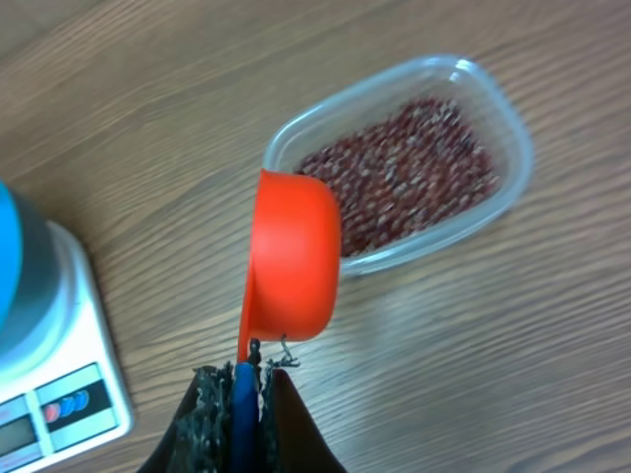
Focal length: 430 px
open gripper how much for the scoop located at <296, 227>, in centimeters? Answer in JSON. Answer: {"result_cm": 2.7}
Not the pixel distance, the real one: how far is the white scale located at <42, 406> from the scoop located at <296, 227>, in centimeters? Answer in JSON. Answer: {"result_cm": 32.9}
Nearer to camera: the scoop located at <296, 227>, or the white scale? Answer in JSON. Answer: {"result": "scoop"}
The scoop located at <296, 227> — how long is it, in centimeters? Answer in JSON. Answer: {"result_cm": 5.2}
